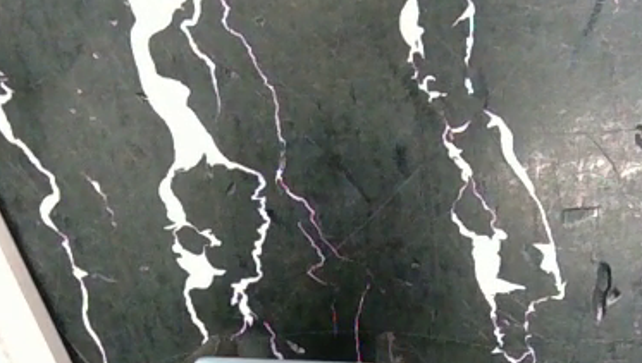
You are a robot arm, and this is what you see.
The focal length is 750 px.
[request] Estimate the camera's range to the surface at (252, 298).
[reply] roughly 7 inches
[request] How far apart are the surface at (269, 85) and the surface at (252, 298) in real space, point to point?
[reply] roughly 2 inches
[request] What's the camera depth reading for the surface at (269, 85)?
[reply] roughly 6 inches
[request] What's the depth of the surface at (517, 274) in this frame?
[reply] roughly 6 inches
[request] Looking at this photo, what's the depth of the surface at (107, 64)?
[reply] roughly 6 inches
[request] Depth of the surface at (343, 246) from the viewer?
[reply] roughly 6 inches
